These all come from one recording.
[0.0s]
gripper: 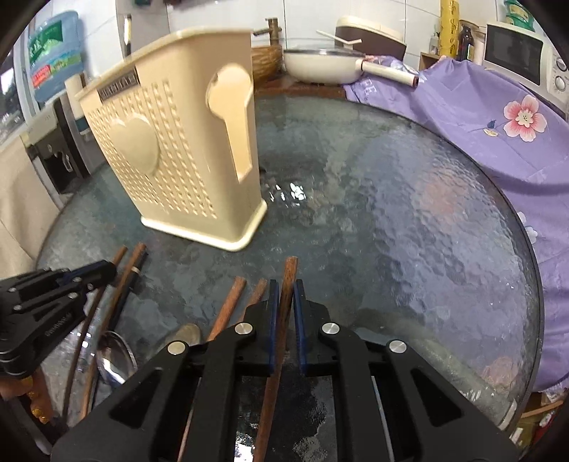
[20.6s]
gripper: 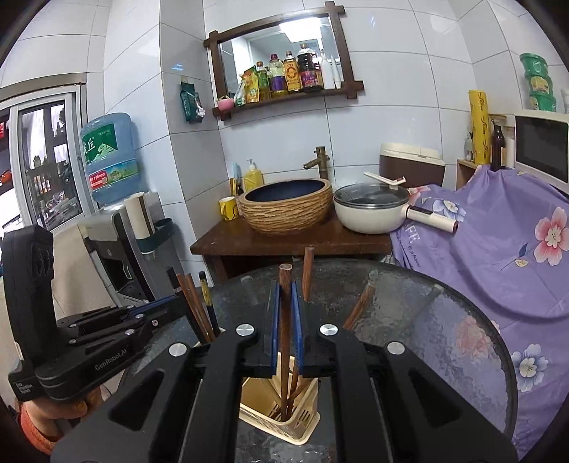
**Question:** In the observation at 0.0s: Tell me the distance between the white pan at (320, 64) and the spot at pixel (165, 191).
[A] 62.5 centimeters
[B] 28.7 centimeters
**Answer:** A

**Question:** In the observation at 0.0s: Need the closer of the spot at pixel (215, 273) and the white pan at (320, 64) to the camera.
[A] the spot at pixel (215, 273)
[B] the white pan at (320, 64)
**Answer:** A

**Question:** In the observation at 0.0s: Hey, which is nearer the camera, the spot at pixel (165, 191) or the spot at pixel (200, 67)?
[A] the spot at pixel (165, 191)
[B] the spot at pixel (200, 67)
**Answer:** B

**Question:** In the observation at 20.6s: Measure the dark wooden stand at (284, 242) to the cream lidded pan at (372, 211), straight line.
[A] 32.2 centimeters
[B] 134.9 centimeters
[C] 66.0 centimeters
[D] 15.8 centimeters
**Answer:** A

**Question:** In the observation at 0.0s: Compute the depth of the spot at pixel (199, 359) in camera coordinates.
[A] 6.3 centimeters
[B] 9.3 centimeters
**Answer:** A

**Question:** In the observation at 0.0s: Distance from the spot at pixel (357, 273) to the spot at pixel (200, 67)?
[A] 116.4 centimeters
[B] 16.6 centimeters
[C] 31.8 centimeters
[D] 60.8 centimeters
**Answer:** B

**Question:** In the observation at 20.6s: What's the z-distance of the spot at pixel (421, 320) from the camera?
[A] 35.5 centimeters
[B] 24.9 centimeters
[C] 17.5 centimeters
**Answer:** A

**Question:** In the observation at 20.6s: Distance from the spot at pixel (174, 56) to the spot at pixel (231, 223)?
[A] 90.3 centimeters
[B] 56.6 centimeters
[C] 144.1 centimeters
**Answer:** A

